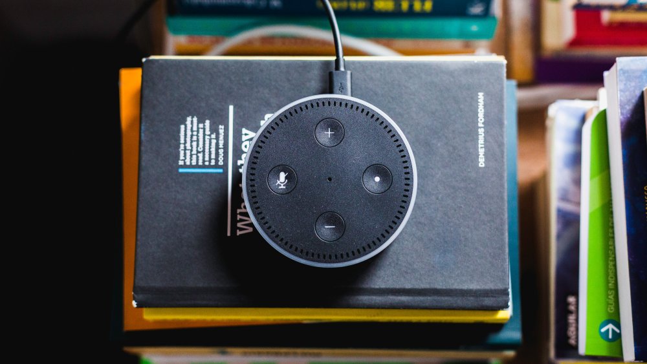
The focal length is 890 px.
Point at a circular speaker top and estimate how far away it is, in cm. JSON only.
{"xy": [329, 181], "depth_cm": 42.5}
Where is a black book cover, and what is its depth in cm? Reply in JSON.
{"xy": [219, 220], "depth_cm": 44.9}
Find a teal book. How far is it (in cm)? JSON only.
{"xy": [345, 23], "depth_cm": 55.0}
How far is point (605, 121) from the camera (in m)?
0.47
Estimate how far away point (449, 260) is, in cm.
44.2
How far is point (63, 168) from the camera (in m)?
0.55
